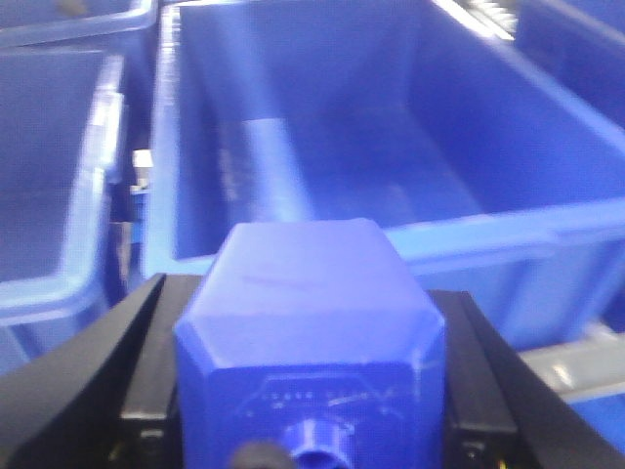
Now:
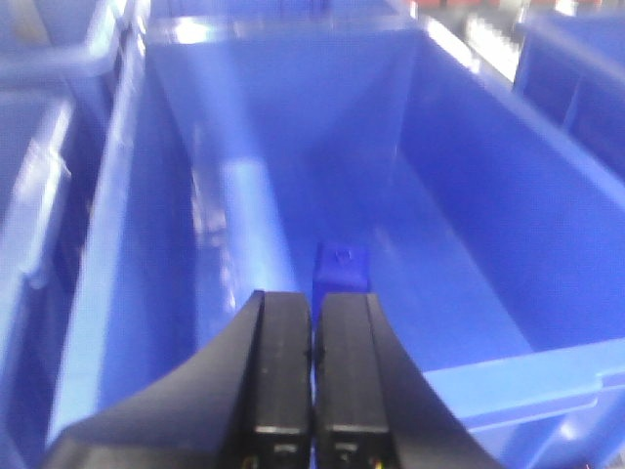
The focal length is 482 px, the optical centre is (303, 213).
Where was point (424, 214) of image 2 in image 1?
[314, 163]
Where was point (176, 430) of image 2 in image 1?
on the gripper
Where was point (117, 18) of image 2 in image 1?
out of view
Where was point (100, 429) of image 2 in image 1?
on the gripper
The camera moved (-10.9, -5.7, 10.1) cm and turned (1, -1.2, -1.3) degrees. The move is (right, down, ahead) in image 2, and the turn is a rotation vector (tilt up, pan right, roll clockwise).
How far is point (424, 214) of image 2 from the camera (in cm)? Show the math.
Same point in image 1: (314, 163)
Lens distortion: small
Corrected for the turn = (314, 163) rotated by (-1, 1.2, 1.3) degrees = (325, 172)
Parallax in x = 325 - 424 = -99 px
Pixels from centre = 325 - 303 = 22 px
Depth = (focal length * move right - pixels from centre * move ahead) / parallax = (482 * (-10.9) - 22 * 10.1) / (-99) = (-5253.8 - 222.2) / (-99) = -5476 / (-99) = 55.3 cm
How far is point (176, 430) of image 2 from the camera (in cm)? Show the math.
Same point in image 1: it moves with the camera, so can't triangulate
Depth by eye ≈ 6.3 cm
